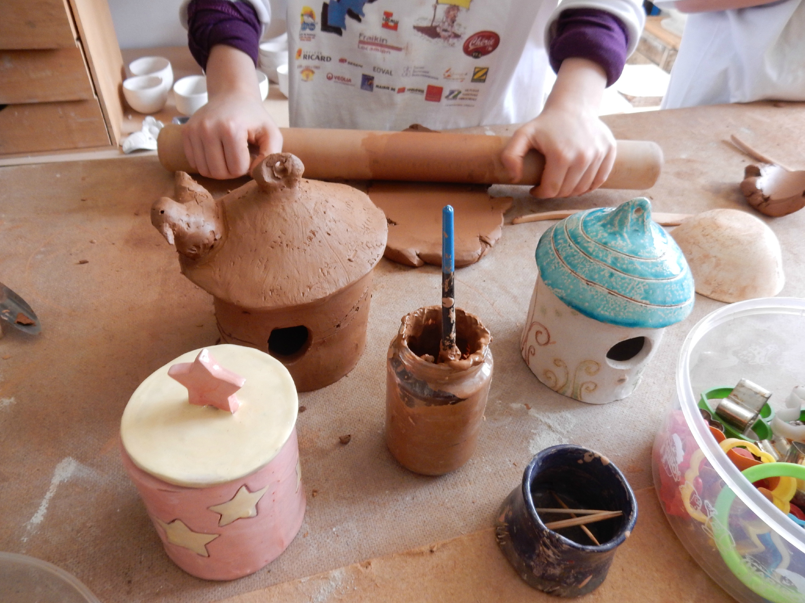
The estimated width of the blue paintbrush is 0.7 centimetres.
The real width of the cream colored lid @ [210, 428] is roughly 10.2 centimetres.
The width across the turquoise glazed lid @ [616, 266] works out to 11.8 centimetres.
